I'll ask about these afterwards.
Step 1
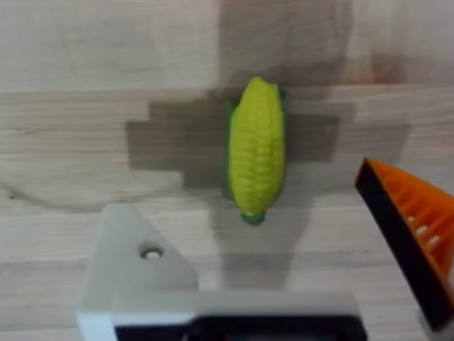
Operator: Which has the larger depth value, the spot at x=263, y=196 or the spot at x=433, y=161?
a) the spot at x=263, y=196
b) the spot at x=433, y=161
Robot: b
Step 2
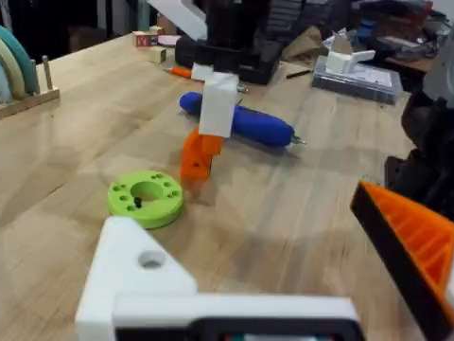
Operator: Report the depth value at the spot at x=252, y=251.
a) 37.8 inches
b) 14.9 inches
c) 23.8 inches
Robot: b
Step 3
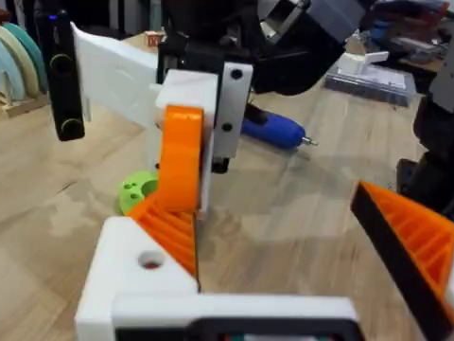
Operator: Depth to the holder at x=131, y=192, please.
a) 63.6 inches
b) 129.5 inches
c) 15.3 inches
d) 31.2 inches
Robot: c
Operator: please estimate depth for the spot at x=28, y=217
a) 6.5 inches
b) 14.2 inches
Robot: b
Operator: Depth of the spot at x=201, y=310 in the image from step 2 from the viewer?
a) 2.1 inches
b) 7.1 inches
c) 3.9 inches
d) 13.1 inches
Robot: c
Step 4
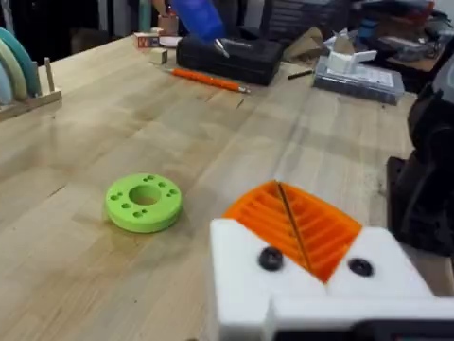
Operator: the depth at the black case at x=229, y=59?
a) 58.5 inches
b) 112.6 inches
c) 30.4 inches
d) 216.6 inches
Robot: c
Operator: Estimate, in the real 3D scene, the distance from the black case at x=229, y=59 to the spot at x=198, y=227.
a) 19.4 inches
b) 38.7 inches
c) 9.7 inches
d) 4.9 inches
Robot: a
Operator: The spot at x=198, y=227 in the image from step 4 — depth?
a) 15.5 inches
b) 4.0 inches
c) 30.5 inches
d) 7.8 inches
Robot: a
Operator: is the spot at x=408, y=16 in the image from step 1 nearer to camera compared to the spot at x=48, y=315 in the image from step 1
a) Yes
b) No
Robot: a
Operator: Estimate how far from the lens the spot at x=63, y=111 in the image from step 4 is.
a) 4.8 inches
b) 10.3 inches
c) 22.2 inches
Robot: c
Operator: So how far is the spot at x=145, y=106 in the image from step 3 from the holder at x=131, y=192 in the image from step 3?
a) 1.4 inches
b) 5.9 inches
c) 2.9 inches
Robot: b
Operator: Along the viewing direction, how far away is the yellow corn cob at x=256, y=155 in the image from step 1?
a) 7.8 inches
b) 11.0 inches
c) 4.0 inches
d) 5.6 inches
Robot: a
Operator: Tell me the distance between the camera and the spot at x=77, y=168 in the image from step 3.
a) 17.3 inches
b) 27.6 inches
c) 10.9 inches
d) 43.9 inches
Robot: a
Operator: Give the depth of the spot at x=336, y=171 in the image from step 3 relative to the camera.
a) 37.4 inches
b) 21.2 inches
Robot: b
